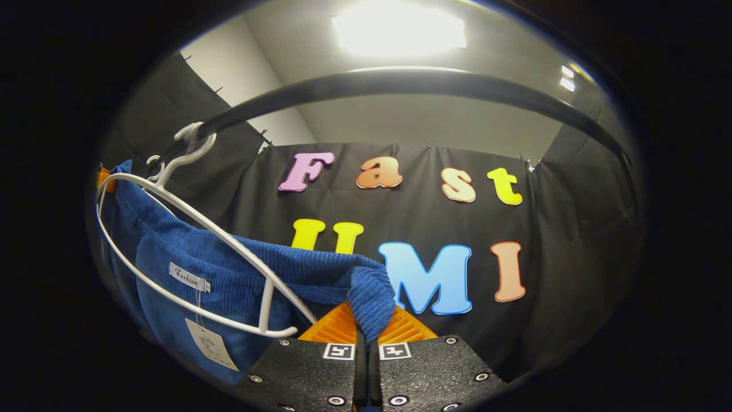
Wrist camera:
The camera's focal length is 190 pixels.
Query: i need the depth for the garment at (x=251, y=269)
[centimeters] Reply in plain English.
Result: In this image, the depth of the garment at (x=251, y=269) is roughly 13.6 cm.
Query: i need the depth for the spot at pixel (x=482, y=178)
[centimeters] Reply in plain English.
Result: In this image, the depth of the spot at pixel (x=482, y=178) is roughly 84.7 cm.
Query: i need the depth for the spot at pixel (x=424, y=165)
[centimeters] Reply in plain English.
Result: In this image, the depth of the spot at pixel (x=424, y=165) is roughly 93.9 cm.
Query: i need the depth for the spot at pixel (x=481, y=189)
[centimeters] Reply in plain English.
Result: In this image, the depth of the spot at pixel (x=481, y=189) is roughly 80.5 cm.
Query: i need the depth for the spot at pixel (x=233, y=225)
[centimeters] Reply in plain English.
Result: In this image, the depth of the spot at pixel (x=233, y=225) is roughly 80.5 cm.
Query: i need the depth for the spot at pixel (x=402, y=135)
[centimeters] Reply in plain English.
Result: In this image, the depth of the spot at pixel (x=402, y=135) is roughly 229.1 cm.
